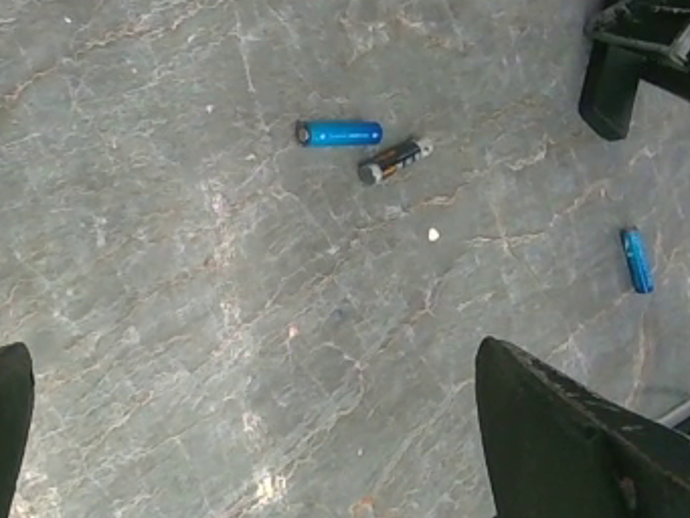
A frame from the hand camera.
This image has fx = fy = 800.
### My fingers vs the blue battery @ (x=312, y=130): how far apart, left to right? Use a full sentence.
The left/right displacement of the blue battery @ (x=312, y=130) relative to the tool tip is 2.4cm to the right.

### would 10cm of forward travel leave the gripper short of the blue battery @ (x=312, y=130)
yes

